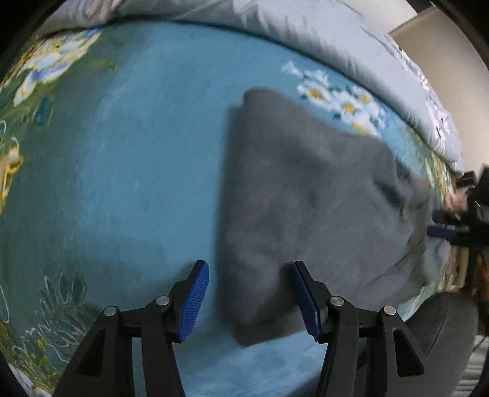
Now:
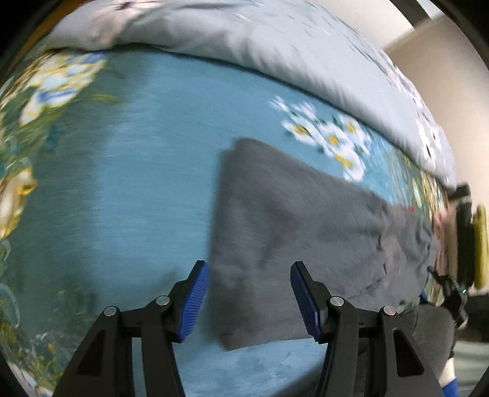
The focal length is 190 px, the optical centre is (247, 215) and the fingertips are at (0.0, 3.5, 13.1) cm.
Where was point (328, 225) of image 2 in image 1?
[349, 191]
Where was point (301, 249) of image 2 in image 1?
[320, 220]
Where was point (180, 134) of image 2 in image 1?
[184, 92]
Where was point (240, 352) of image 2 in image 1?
[256, 345]
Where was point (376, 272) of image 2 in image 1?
[401, 247]
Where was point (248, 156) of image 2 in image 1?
[261, 108]
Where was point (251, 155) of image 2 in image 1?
[264, 107]
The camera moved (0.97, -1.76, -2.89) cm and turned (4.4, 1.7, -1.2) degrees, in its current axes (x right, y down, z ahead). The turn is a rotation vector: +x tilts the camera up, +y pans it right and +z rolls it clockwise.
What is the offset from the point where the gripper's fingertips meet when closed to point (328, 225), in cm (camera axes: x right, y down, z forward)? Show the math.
In image 1: (349, 191)
Lens distortion: too large to triangulate
Depth by eye ≈ 20.5 cm
Right of the camera ≈ 9.3 cm
Down from the camera ≈ 1.2 cm
Offset = (right, down, depth) − fingertips = (9.3, 1.2, 20.5) − (0.0, 3.5, 13.1) = (9.3, -2.3, 7.4) cm
Would the fingertips close on that exact spot? no
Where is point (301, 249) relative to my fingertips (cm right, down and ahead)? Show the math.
In image 1: (320, 220)
Lens distortion: too large to triangulate
Depth by eye ≈ 19.0 cm
Right of the camera ≈ 5.6 cm
Down from the camera ≈ 3.5 cm
Offset = (right, down, depth) − fingertips = (5.6, 3.5, 19.0) − (0.0, 3.5, 13.1) = (5.6, 0.0, 5.9) cm
Would the fingertips close on that exact spot? no
